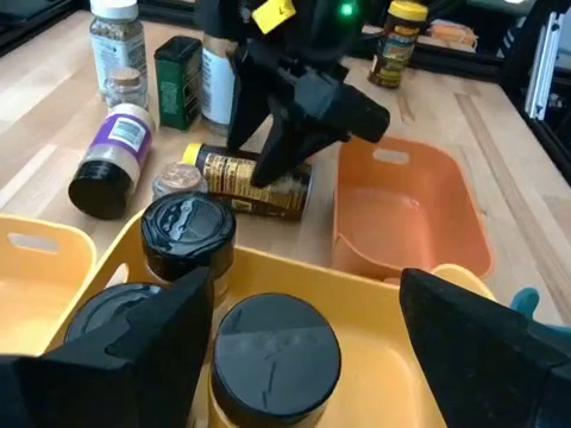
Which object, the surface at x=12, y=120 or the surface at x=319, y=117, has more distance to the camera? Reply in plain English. Comparing the surface at x=319, y=117 and the surface at x=12, y=120, the more distant object is the surface at x=12, y=120.
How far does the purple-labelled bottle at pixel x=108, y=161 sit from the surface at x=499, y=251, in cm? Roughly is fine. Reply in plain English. The distance separating the surface at x=499, y=251 and the purple-labelled bottle at pixel x=108, y=161 is roughly 34 centimetres.
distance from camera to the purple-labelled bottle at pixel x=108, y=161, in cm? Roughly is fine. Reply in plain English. The purple-labelled bottle at pixel x=108, y=161 sits 29 centimetres from the camera.
